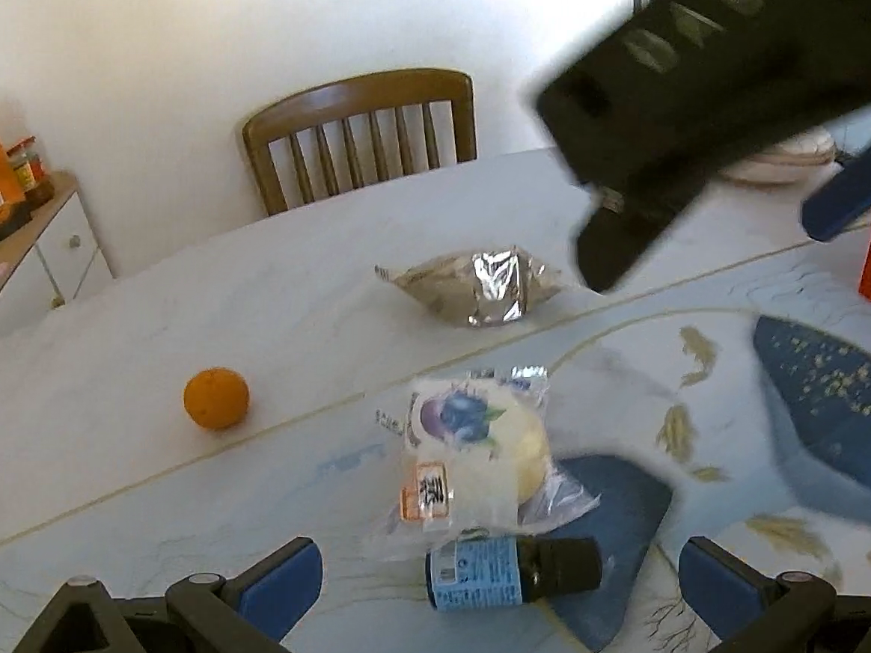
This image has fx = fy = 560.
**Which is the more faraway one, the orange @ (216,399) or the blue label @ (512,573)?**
The orange.

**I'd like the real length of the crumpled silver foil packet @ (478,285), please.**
Around 88 millimeters.

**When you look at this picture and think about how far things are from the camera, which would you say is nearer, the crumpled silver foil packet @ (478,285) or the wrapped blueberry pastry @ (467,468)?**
The wrapped blueberry pastry.

